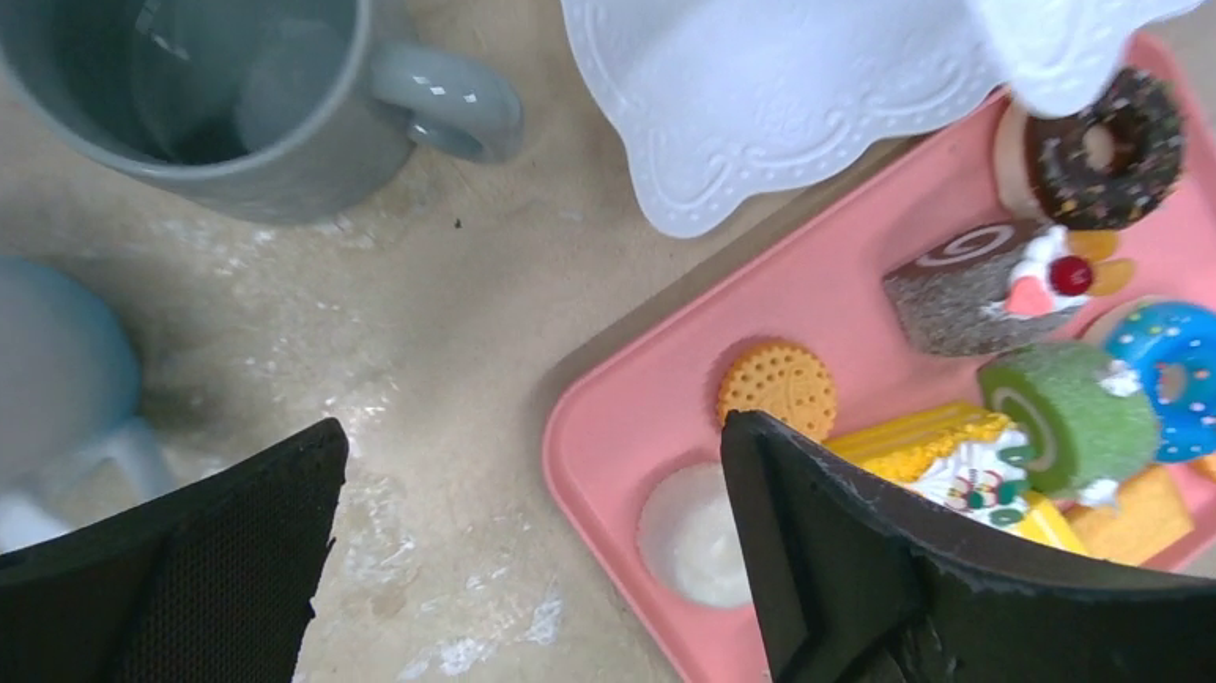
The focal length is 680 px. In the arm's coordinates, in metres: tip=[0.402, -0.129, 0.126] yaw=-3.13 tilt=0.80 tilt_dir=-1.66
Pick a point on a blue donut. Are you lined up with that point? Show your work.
Blue donut: pixel (1175, 340)
Spot straight below the gripper: (526, 366)
Error right in the image ≈ 0.253 m
Error up in the image ≈ 0.011 m
Image right, in the arm's axes = (cos(yaw), sin(yaw)) = (cos(-3.13), sin(-3.13)) = (-1.000, -0.012)
Image up, in the arm's axes = (-sin(yaw), cos(yaw)) = (0.012, -1.000)
Move = error right × image right + error up × image up = 0.253 × (-1.000, -0.012) + 0.011 × (0.012, -1.000) = (-0.253, -0.014) m
Target = tip + move = (0.402, -0.129) + (-0.253, -0.014) = (0.149, -0.143) m
Length of the move = √((-0.253)² + (-0.014)²) = 0.253 m
Lined up (within 0.02 m)? 0.253 ≥ 0.02, so no
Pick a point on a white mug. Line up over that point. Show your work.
White mug: pixel (21, 367)
Spot straight below the gripper: (526, 366)
Error right in the image ≈ -0.135 m
Error up in the image ≈ 0.009 m
Image right, in the arm's axes = (cos(yaw), sin(yaw)) = (cos(-3.13), sin(-3.13)) = (-1.000, -0.012)
Image up, in the arm's axes = (-sin(yaw), cos(yaw)) = (0.012, -1.000)
Move = error right × image right + error up × image up = -0.135 × (-1.000, -0.012) + 0.009 × (0.012, -1.000) = (0.135, -0.007) m
Target = tip + move = (0.402, -0.129) + (0.135, -0.007) = (0.537, -0.136) m
Length of the move = √(0.135² + (-0.007)²) = 0.135 m
Already lined up (within 0.02 m)? 0.135 ≥ 0.02, so no
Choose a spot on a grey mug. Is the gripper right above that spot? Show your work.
Grey mug: pixel (210, 52)
Spot straight below the gripper: (526, 366)
Error right in the image ≈ -0.109 m
Error up in the image ≈ 0.110 m
Image right, in the arm's axes = (cos(yaw), sin(yaw)) = (cos(-3.13), sin(-3.13)) = (-1.000, -0.012)
Image up, in the arm's axes = (-sin(yaw), cos(yaw)) = (0.012, -1.000)
Move = error right × image right + error up × image up = -0.109 × (-1.000, -0.012) + 0.110 × (0.012, -1.000) = (0.110, -0.109) m
Target = tip + move = (0.402, -0.129) + (0.110, -0.109) = (0.512, -0.238) m
Length of the move = √(0.110² + (-0.109)²) = 0.155 m
Lined up (within 0.02 m)? 0.155 ≥ 0.02, so no
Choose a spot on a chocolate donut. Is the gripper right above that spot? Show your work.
Chocolate donut: pixel (1092, 199)
Spot straight below the gripper: (526, 366)
Error right in the image ≈ 0.211 m
Error up in the image ≈ 0.066 m
Image right, in the arm's axes = (cos(yaw), sin(yaw)) = (cos(-3.13), sin(-3.13)) = (-1.000, -0.012)
Image up, in the arm's axes = (-sin(yaw), cos(yaw)) = (0.012, -1.000)
Move = error right × image right + error up × image up = 0.211 × (-1.000, -0.012) + 0.066 × (0.012, -1.000) = (-0.210, -0.069) m
Target = tip + move = (0.402, -0.129) + (-0.210, -0.069) = (0.192, -0.198) m
Length of the move = √((-0.210)² + (-0.069)²) = 0.221 m
Lined up (within 0.02 m)? 0.221 ≥ 0.02, so no
